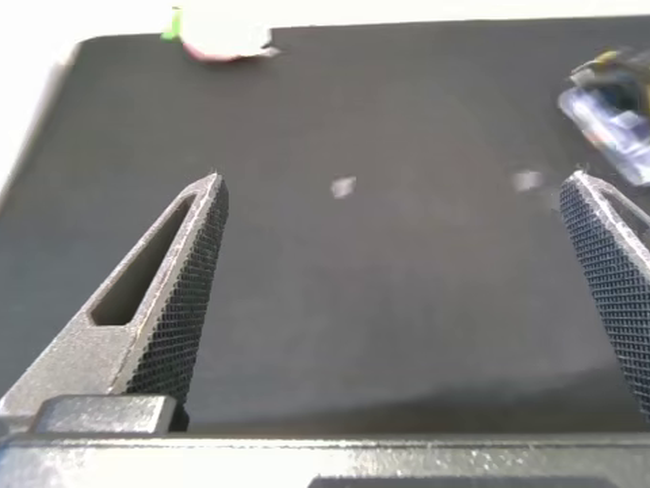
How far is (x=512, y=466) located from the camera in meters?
0.051

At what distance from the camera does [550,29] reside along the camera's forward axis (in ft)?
2.295

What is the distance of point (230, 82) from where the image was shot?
60.7 cm

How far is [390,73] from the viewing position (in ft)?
2.024

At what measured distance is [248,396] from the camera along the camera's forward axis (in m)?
0.336

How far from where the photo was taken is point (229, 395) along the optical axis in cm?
33.7

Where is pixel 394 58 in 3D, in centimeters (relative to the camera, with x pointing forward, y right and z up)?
(64.0, 10.4, 27.4)

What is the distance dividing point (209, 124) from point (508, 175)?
363mm

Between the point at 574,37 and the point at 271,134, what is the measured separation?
1.742 ft

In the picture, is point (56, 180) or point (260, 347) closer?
point (260, 347)

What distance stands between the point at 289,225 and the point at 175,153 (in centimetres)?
17.6

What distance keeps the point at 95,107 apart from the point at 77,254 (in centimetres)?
24.5

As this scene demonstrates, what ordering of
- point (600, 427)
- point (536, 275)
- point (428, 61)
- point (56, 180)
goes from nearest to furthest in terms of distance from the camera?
point (600, 427), point (536, 275), point (56, 180), point (428, 61)

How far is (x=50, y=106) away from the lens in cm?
58.3

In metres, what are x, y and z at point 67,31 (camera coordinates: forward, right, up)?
(0.652, -0.376, 0.310)

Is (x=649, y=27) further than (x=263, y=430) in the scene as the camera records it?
Yes

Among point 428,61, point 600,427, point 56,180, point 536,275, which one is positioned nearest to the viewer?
point 600,427

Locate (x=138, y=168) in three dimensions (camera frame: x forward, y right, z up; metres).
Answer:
(0.501, -0.208, 0.085)

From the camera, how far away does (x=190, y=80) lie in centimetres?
61.0

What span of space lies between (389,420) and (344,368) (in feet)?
0.173

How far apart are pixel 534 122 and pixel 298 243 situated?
34.8 cm

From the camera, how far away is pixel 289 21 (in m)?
0.678

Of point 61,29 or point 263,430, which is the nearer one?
point 263,430
